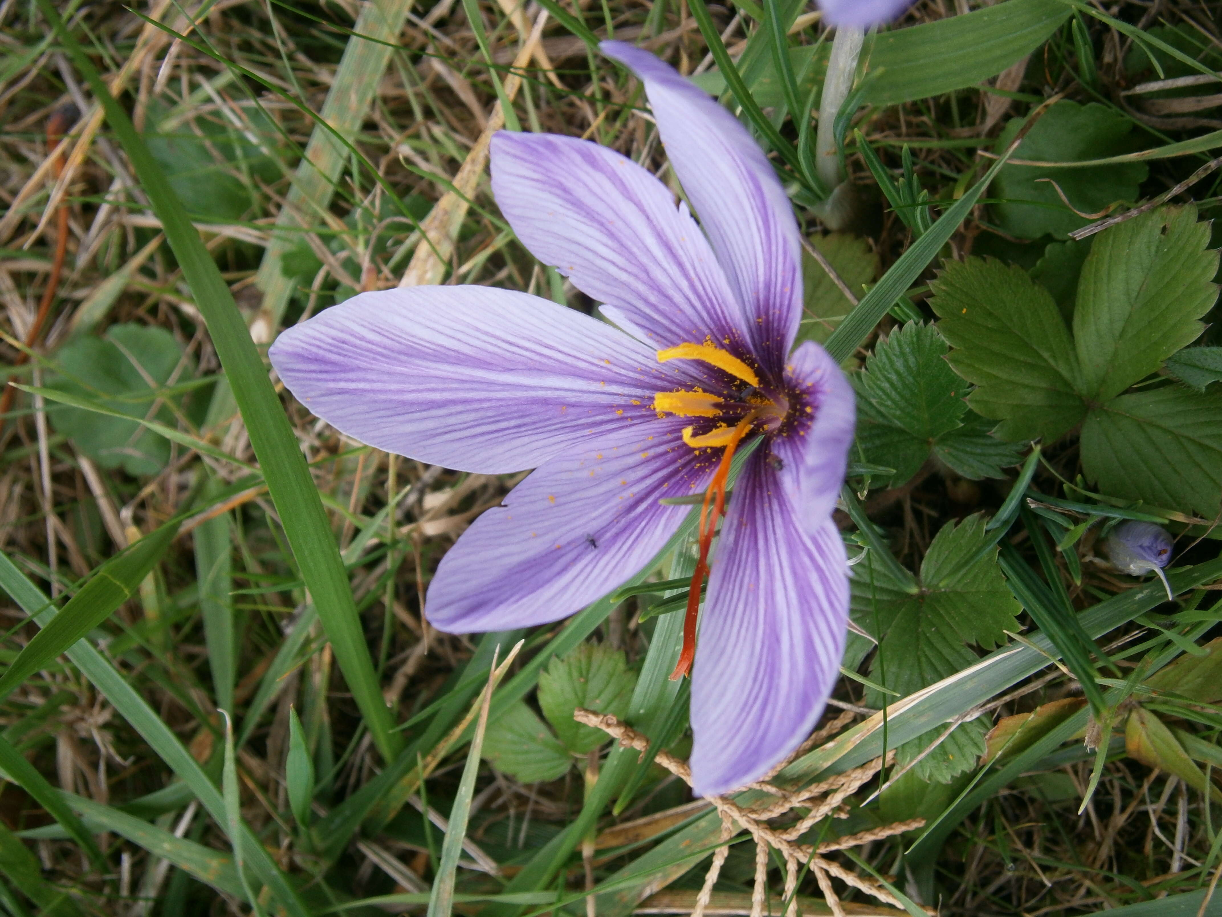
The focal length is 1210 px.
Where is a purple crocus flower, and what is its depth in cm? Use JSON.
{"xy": [625, 415], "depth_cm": 11.0}
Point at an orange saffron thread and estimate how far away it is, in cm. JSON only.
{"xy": [708, 544], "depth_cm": 10.0}
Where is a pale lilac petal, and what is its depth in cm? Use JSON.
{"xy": [467, 374], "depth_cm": 10.7}
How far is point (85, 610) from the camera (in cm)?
12.5
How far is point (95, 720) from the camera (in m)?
0.155
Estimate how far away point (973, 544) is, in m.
0.115
